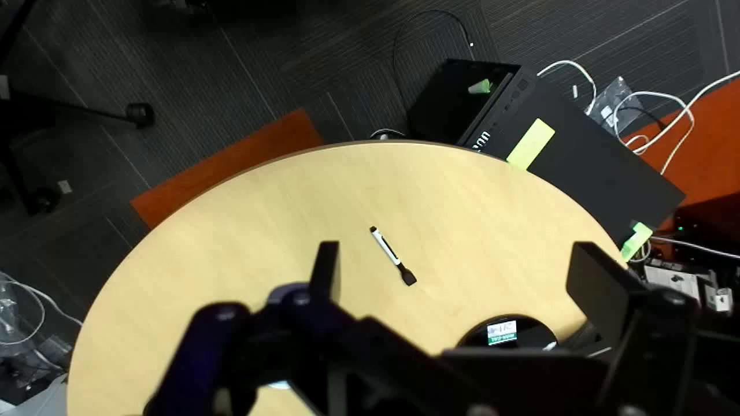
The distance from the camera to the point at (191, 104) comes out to 1.32 m.
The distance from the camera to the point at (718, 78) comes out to 1.54 m.
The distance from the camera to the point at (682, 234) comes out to 1.66 m.
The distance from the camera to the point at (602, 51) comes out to 1.45 m.
